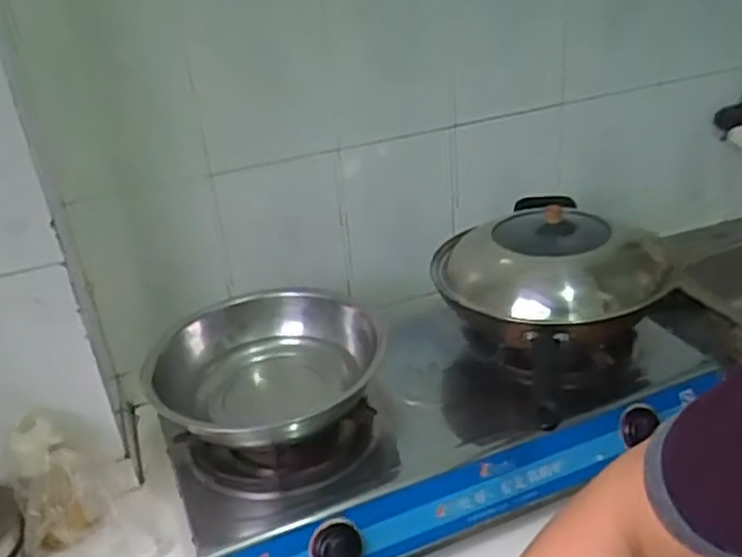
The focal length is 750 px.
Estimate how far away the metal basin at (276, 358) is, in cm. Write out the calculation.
Edge pixels: (140, 384), (384, 345)
Actual span ≈ 31.3 cm
Span in pixels = √((384 − 140)² + (384 − 345)²) = 247 px
Depth = focal length × actual span / span in pixels = 750 × 31.3 / 247 = 95.0 cm
